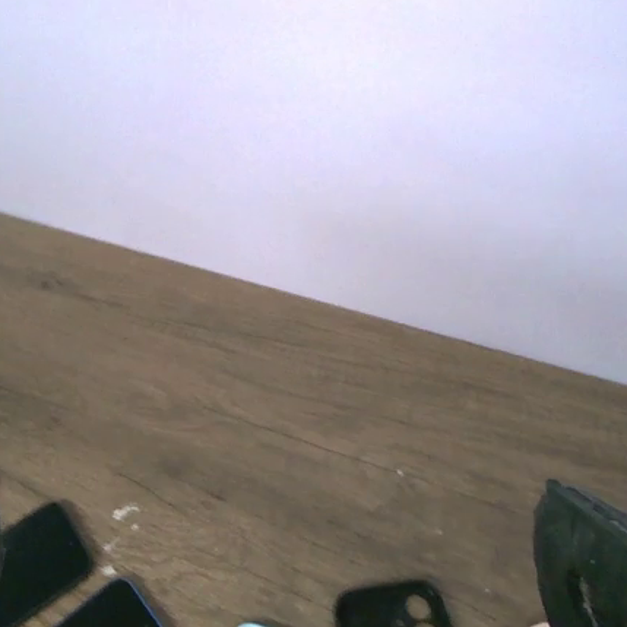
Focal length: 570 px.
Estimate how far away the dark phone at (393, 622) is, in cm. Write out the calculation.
True size ≈ 7.6 cm
Edges: (336, 622), (449, 622)
Apparent size = 449 - 336 = 113 px
Depth = focal length * true size / apparent size = 570 * 7.6 / 113 = 38.3 cm
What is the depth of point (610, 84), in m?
0.371
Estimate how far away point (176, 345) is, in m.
0.577
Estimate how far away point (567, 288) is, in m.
0.485
